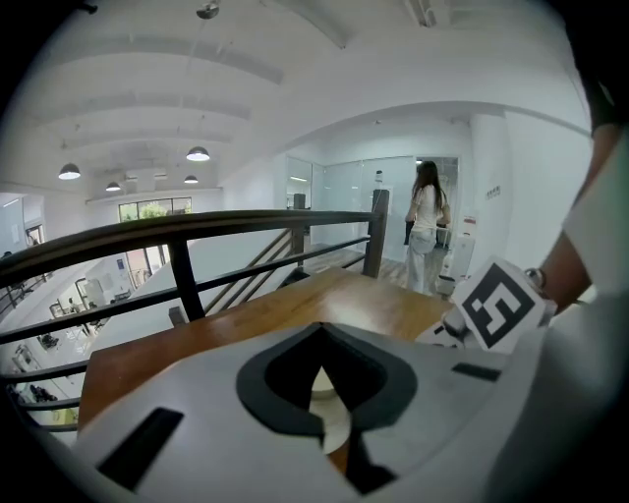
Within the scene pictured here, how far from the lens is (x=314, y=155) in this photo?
359.7cm

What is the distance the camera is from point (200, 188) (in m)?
4.326

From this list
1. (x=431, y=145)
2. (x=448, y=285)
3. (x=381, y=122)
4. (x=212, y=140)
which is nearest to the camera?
(x=448, y=285)

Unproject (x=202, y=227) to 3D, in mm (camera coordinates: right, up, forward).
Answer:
(-343, 70, 379)

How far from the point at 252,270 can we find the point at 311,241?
11.767 feet

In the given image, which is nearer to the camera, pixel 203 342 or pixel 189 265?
pixel 203 342

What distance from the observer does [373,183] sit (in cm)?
323.1

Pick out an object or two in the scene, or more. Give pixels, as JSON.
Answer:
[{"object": "pot", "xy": [332, 418]}, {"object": "person", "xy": [425, 236]}]

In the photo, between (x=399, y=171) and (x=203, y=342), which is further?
(x=399, y=171)

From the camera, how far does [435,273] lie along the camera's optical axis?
2.497 m

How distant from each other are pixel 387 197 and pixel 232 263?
6.599 feet

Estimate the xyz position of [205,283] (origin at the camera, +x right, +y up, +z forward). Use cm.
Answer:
(-38.0, -11.3, 43.1)

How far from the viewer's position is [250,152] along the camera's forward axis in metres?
3.012

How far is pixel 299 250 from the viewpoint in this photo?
101.87 inches

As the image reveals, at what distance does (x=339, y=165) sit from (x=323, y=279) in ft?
12.971

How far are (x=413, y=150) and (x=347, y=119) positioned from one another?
6.328 feet

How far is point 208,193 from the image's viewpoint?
4.603 m

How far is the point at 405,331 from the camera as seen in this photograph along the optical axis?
1.094 ft
